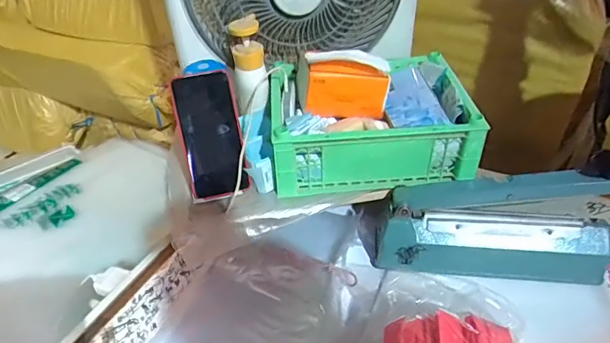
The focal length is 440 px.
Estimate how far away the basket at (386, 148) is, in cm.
67.3
